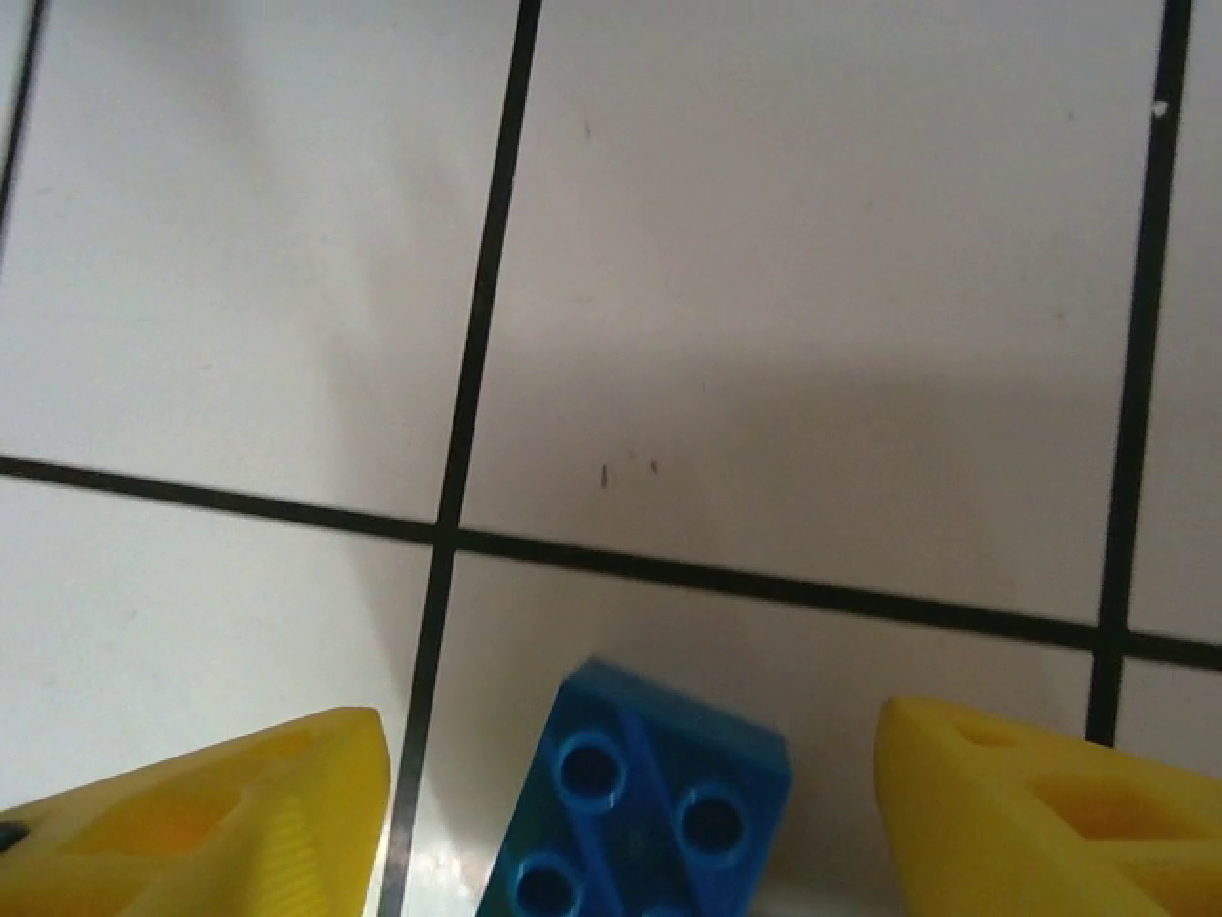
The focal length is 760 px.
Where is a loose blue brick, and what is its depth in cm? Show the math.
Pixel: (650, 763)
Edge pixels: (525, 783), (763, 870)
Span in pixels = √((763 - 525)² + (870 - 783)²) = 253 px
Physical span ≈ 3.2 cm
Distance from the camera = focal length × physical span / span in pixels = 760 × 3.2 / 253 = 9.6 cm
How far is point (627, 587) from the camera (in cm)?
11.8
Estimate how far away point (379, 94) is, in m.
0.132
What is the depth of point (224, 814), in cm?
6.9
